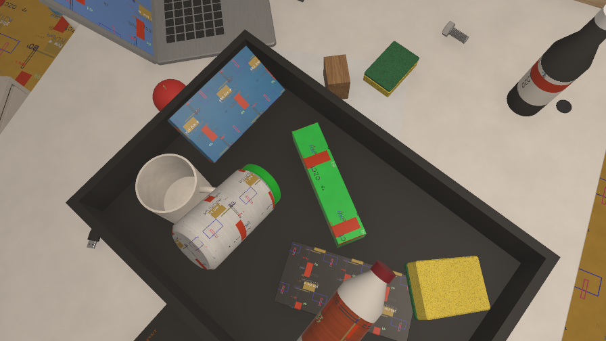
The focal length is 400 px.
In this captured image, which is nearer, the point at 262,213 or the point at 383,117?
the point at 262,213

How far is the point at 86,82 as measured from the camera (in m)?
0.753

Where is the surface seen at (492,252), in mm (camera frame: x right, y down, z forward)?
(297, 129, 626)

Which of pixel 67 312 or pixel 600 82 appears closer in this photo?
pixel 67 312

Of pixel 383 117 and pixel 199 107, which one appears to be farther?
pixel 383 117

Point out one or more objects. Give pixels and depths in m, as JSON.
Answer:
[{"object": "sponge", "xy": [446, 287], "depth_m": 0.527}, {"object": "box", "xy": [328, 185], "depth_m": 0.630}, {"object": "USB stick", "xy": [92, 239], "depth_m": 0.648}, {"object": "bottle", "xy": [352, 307], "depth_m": 0.479}]

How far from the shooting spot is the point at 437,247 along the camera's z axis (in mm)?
631

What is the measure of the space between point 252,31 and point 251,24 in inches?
0.68

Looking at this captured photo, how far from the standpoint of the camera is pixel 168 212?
555 millimetres

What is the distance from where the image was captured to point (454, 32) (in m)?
0.738

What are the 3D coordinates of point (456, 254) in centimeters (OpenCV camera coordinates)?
(24.2, 13.3, 62.7)

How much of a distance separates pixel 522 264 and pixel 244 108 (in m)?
0.499

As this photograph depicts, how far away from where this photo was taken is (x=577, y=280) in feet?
4.672

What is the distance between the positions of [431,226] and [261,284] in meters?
0.286

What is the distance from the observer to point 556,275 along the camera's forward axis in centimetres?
61.4

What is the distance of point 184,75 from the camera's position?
0.750 m

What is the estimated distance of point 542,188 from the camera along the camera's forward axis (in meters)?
0.658

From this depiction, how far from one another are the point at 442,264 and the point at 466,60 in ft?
1.326
